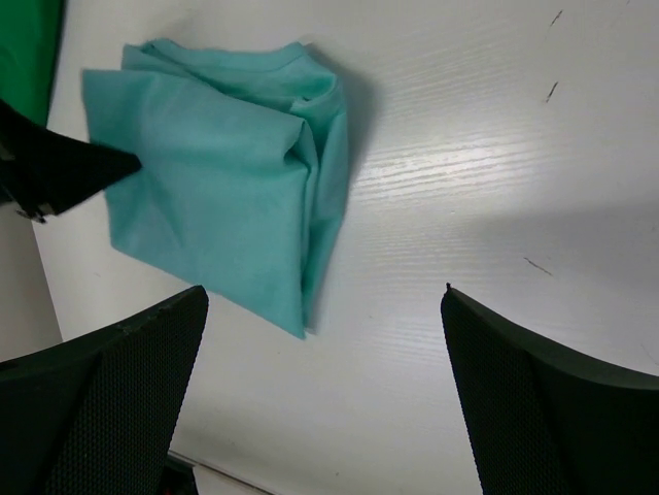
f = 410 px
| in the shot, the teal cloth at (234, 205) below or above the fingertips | above |
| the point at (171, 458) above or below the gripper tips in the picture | below |
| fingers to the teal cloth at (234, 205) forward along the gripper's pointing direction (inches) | 6.3 |
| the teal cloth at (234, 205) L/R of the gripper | left |
